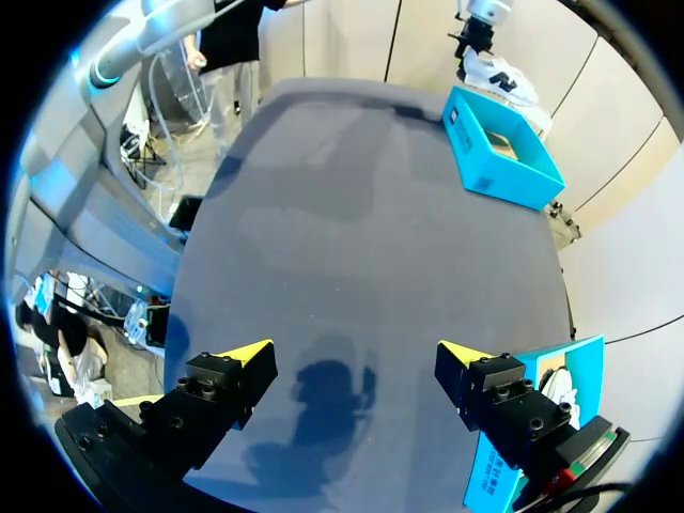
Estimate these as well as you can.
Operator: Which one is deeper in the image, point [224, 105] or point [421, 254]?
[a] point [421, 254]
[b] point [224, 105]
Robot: b
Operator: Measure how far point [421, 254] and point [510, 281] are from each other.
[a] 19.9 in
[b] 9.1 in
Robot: b
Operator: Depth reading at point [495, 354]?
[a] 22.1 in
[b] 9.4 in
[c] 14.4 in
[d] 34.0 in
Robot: c
